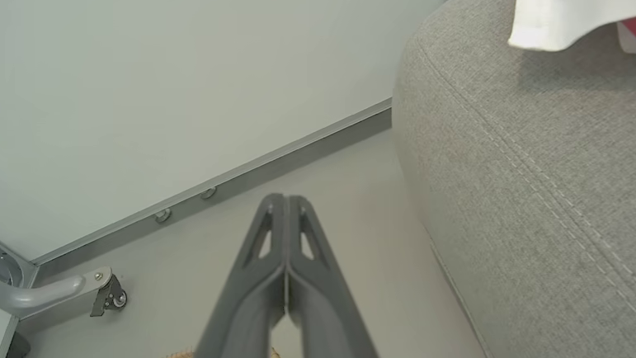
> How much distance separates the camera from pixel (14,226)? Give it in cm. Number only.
70.6
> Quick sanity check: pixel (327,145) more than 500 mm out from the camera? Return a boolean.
true
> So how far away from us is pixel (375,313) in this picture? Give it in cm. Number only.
54.5
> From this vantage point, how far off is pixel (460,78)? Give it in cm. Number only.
29.6
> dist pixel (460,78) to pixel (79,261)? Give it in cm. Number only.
86.8
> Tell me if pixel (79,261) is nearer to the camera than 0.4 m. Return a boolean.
false
